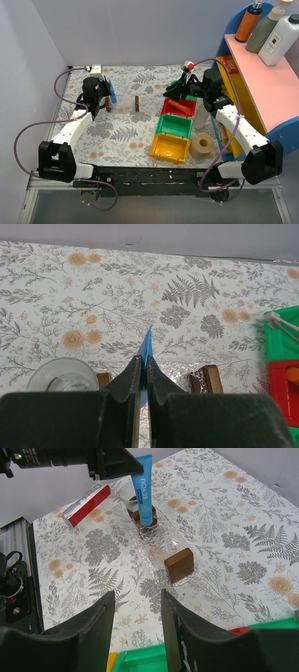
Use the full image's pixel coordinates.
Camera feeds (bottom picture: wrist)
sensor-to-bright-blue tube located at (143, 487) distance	0.383m
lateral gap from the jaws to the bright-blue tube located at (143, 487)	0.008m right
